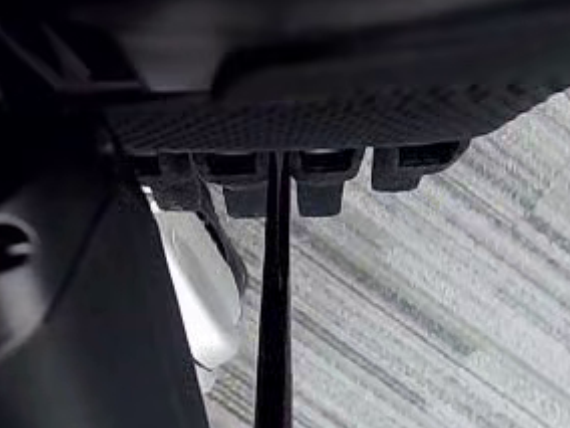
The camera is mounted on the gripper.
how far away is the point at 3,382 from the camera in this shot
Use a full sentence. From the viewpoint of this photo, the point at 3,382 is 50 millimetres away.
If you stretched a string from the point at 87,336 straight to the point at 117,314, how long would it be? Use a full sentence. A straight line from the point at 87,336 to the point at 117,314 would be 4 millimetres long.
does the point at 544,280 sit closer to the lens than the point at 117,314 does no
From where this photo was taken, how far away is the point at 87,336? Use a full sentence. From the viewpoint of this photo, the point at 87,336 is 55 millimetres away.
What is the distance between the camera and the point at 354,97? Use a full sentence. In camera coordinates, the point at 354,97 has a depth of 64 millimetres.
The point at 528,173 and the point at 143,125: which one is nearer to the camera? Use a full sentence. Depth-wise, of the point at 528,173 and the point at 143,125, the nearer is the point at 143,125.
